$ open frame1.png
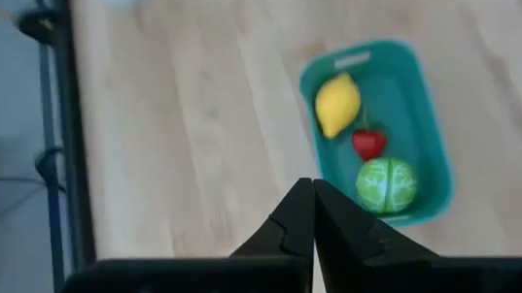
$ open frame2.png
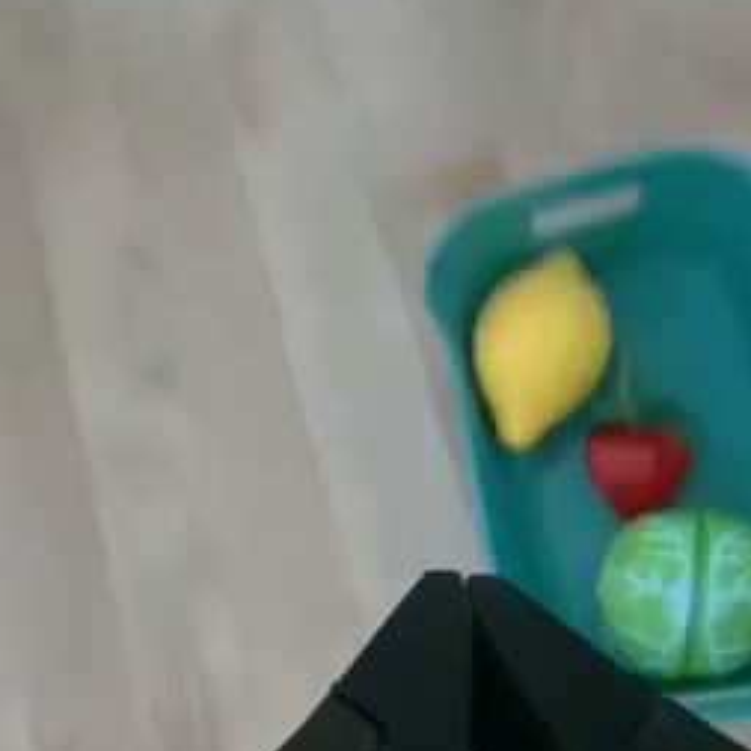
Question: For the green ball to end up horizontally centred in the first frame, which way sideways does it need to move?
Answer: Left

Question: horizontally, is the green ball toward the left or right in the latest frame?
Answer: Right

